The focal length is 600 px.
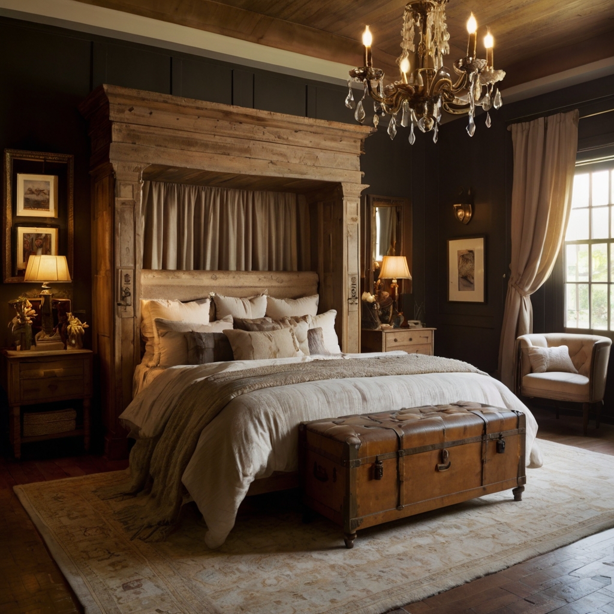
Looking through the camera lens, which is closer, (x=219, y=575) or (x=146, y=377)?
(x=219, y=575)

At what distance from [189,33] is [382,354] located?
318 centimetres

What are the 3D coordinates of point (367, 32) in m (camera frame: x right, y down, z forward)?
(0.33, -1.51, 3.28)

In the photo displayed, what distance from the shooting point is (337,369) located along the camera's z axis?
148 inches

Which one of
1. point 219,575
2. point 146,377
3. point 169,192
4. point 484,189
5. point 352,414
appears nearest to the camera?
point 219,575

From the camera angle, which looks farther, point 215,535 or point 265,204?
point 265,204

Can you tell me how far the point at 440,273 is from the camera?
283 inches

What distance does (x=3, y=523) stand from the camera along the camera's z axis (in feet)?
10.6

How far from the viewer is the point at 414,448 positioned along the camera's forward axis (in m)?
3.07

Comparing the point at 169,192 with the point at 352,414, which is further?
the point at 169,192

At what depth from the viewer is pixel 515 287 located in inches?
241

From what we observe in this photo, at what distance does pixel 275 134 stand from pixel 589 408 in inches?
149

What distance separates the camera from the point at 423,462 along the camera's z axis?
311 cm

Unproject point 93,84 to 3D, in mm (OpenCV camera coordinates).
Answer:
(-1736, -1809, 4867)

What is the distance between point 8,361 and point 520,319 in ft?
15.4

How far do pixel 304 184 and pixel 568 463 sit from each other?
3.25 meters

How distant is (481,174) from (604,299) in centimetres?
192

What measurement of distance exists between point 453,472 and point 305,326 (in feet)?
6.32

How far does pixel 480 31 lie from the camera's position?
17.2ft

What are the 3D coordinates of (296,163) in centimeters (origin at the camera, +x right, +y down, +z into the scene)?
(-9, -126, 527)

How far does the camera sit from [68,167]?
4824 mm

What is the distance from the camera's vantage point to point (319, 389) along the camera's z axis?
11.1 feet

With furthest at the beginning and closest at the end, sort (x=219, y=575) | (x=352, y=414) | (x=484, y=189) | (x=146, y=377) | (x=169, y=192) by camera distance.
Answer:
1. (x=484, y=189)
2. (x=169, y=192)
3. (x=146, y=377)
4. (x=352, y=414)
5. (x=219, y=575)
